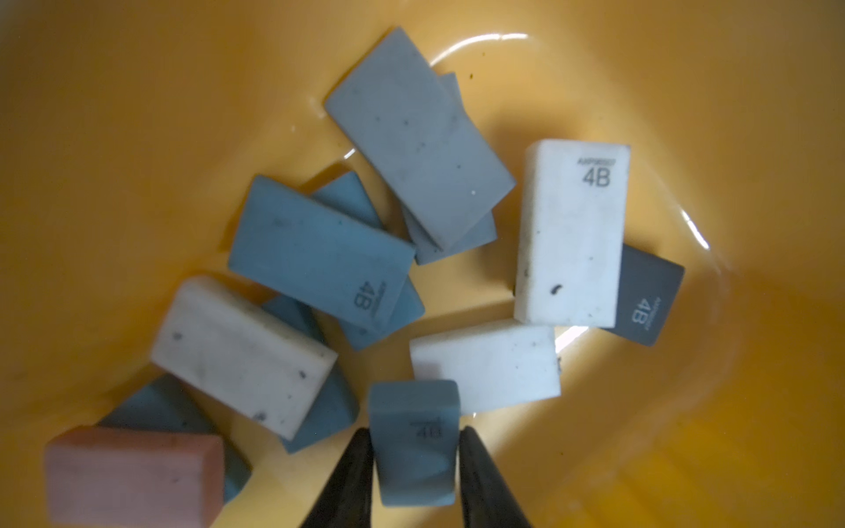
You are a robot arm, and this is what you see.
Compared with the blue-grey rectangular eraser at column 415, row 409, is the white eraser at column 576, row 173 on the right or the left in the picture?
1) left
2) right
2
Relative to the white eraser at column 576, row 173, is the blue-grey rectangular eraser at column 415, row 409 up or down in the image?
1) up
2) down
2
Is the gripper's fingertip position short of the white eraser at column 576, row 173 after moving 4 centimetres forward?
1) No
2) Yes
1
